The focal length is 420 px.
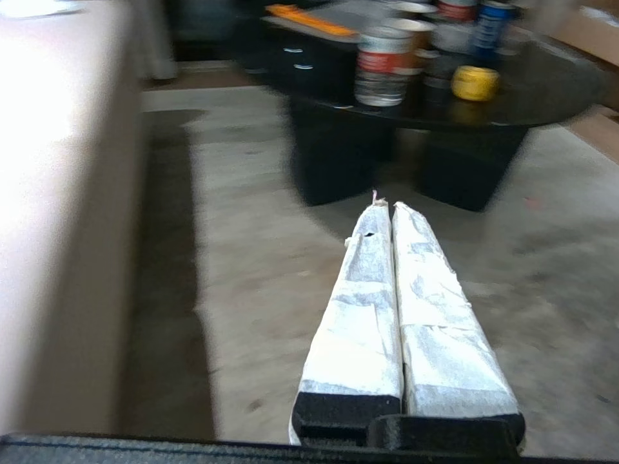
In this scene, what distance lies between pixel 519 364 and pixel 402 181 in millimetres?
685

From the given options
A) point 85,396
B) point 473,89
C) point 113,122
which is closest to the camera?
point 85,396

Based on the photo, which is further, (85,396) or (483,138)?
(483,138)

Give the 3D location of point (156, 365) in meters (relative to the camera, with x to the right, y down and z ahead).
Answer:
(-0.297, 0.260, 0.835)

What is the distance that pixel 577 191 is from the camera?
51.67 inches

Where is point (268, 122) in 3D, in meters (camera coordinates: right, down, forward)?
(-0.155, -0.418, 1.620)

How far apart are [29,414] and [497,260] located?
1.007 m

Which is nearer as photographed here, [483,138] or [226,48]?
[226,48]

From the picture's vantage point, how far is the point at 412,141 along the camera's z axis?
1.494 metres

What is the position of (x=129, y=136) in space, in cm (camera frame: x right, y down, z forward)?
(-44.0, -23.3, 107.2)

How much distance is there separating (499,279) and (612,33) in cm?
156.9

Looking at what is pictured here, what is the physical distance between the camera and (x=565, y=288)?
3.221 feet

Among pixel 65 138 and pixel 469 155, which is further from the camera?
pixel 469 155

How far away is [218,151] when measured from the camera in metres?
1.453

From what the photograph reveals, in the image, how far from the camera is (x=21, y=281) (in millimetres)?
429

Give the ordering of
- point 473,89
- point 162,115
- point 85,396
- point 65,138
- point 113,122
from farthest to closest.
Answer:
1. point 162,115
2. point 113,122
3. point 473,89
4. point 65,138
5. point 85,396

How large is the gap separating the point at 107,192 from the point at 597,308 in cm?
108.0

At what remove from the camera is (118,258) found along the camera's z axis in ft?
2.509

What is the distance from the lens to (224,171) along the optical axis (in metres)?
1.364

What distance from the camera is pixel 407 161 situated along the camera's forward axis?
1409 millimetres

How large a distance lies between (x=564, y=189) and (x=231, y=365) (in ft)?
3.915

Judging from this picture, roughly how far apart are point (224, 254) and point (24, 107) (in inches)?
19.81

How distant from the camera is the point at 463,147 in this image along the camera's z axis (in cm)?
110.9
